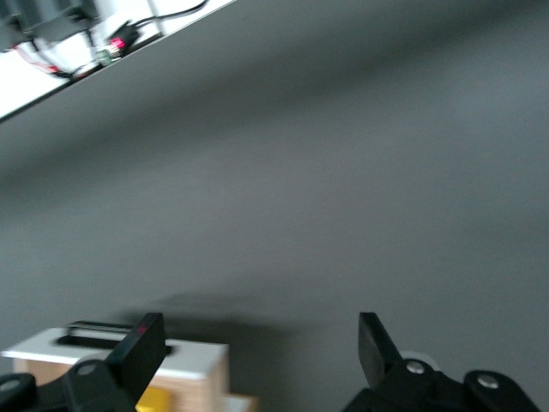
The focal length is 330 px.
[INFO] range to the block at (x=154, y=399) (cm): 52
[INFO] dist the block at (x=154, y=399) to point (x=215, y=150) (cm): 41
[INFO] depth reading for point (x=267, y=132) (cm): 55
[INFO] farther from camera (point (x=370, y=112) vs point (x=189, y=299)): point (x=189, y=299)
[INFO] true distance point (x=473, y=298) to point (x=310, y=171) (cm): 33
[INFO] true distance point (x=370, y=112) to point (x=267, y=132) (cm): 17
